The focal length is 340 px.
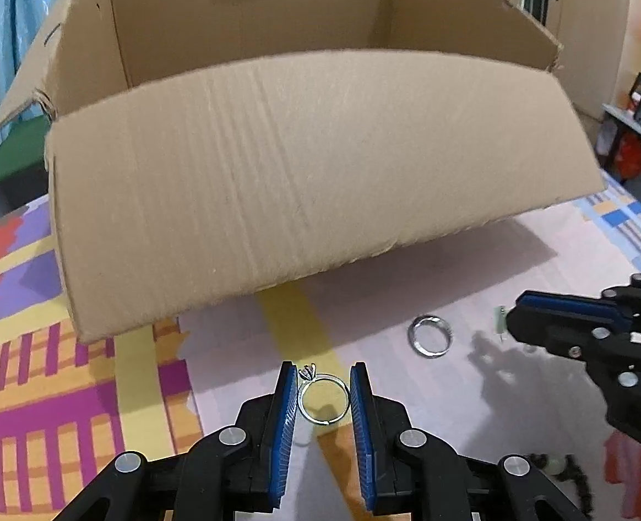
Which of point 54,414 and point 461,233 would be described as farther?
point 461,233

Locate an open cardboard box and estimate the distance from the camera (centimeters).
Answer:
[271,168], 11.6 centimeters

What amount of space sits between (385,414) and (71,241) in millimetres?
118

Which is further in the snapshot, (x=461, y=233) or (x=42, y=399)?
(x=461, y=233)

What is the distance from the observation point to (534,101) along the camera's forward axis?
0.530 ft

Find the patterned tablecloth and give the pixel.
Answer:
[23, 405]

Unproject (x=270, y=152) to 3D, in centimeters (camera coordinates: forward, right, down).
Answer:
(11.7, -1.8, -3.9)

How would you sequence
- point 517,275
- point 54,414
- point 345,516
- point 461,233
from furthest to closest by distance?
point 461,233 > point 517,275 > point 54,414 > point 345,516

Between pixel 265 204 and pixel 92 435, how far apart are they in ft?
0.465

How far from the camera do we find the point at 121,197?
0.102 meters

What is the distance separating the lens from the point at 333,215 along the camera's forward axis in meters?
0.118

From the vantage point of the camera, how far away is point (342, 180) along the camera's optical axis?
4.76 inches

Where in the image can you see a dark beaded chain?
[569,477]

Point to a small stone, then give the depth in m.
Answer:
(322, 398), 0.147 m

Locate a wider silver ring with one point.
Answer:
(429, 329)

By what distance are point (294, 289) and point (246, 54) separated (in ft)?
0.888

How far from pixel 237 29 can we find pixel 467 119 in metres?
0.270

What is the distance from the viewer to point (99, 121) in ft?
0.341

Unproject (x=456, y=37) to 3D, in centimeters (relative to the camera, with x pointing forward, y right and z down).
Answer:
(25.6, 12.8, -21.8)

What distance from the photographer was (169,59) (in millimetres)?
277

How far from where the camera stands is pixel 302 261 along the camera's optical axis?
113 mm

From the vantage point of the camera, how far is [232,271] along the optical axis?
0.108 meters
